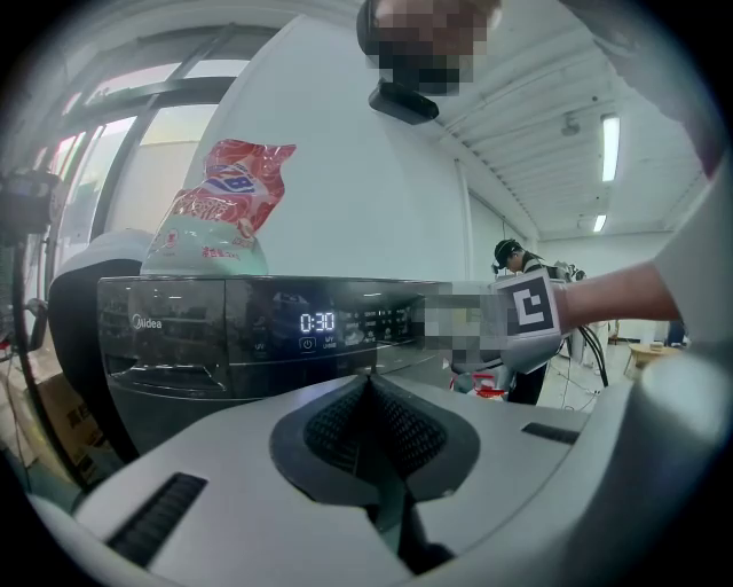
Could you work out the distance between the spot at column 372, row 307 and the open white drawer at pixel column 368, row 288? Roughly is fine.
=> I don't see the open white drawer anywhere in the frame.
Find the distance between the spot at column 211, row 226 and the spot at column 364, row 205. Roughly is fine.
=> 1192 mm
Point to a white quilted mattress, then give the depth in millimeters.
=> This photo doesn't show any white quilted mattress.
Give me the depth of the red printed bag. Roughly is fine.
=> 181 mm
